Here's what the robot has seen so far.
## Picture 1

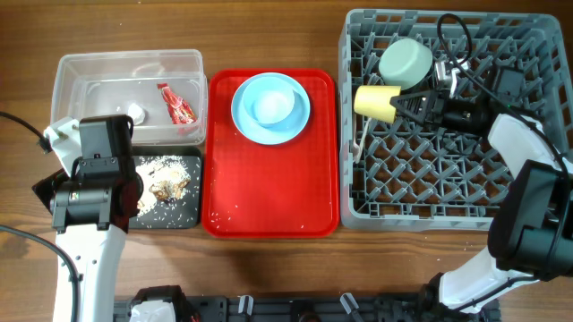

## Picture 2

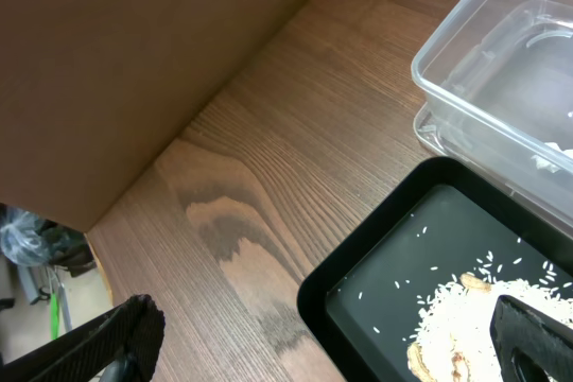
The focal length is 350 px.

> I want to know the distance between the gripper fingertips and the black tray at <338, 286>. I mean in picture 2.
9.4 inches
